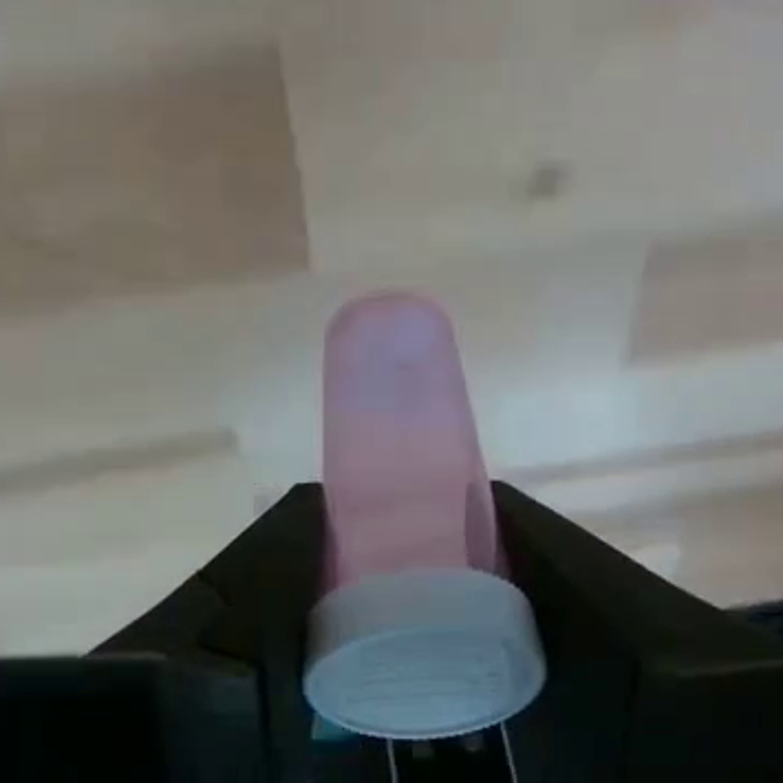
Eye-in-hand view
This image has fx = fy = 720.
[request] width of the white bottle cap? Use inches.
[reply] about 0.9 in
[request] Find the distance between the white bottle cap and the camera. Use inches.
[reply] about 3.0 in
